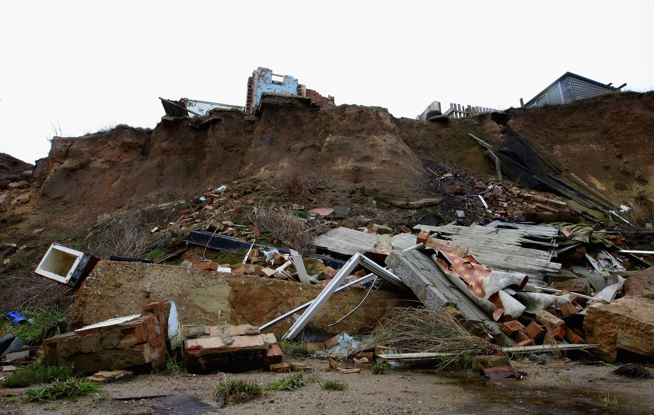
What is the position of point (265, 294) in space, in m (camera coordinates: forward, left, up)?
(4.23, 0.76, -1.08)

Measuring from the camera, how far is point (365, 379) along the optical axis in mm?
2695

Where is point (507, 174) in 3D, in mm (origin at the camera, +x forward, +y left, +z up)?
(12898, -6754, 1226)

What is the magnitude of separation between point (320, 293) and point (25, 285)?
5.69 m

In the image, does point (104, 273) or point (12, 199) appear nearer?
point (104, 273)

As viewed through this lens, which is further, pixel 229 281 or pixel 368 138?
pixel 368 138

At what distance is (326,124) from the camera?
13500 mm

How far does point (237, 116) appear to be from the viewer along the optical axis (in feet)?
45.6

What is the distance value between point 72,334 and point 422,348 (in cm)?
303

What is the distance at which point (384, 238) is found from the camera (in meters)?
7.20

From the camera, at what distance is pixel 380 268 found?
4391mm

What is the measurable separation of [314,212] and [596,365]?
22.3 feet

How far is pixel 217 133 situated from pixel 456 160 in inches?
376

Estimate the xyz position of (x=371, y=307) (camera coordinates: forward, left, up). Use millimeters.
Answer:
(4418, -575, -1287)

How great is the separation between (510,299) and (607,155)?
41.6 feet

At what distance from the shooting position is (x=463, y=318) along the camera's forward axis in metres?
3.55

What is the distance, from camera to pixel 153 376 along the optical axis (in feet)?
8.76

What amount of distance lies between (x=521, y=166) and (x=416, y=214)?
601 cm

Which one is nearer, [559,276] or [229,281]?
[229,281]

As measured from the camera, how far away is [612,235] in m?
7.75

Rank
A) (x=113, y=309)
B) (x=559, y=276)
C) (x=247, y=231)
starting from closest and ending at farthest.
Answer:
(x=113, y=309) → (x=559, y=276) → (x=247, y=231)

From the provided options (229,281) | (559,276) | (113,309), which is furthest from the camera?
(559,276)

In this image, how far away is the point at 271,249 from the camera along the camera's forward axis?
6.64 meters
